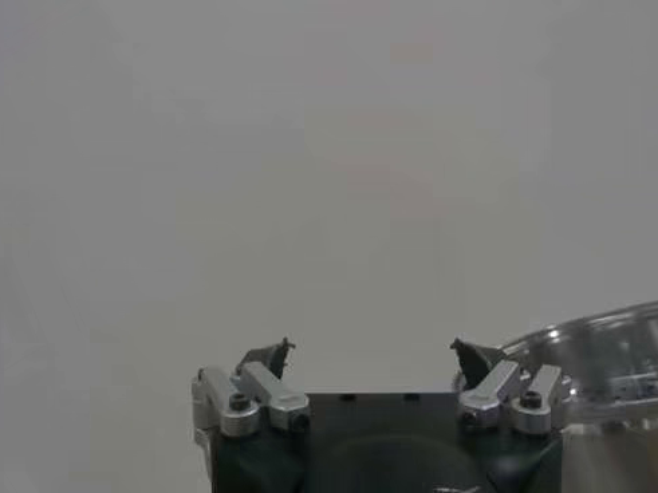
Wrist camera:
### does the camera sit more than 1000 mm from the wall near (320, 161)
No.

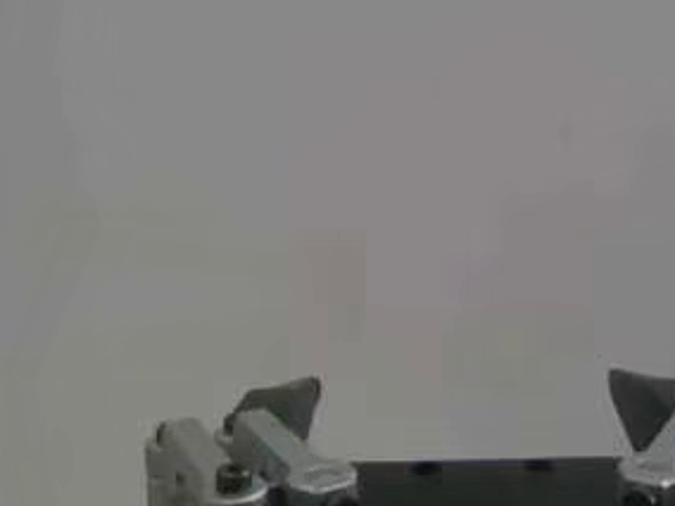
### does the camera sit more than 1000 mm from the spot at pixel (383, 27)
No.

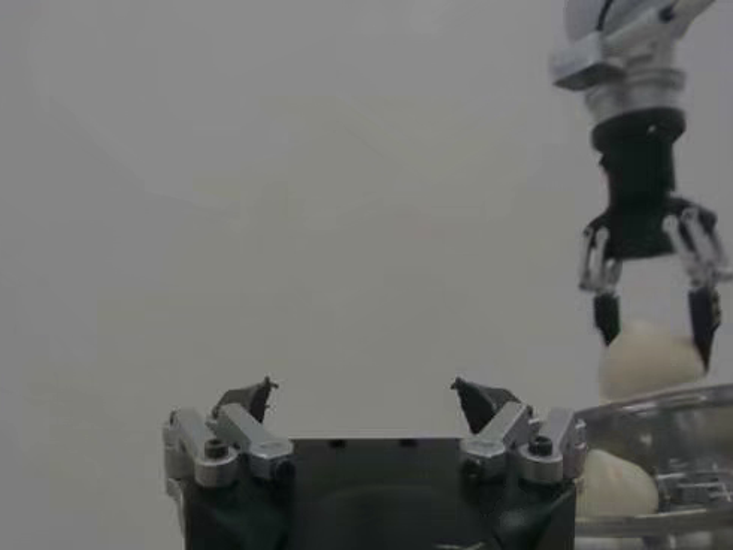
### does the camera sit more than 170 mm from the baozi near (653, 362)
Yes.

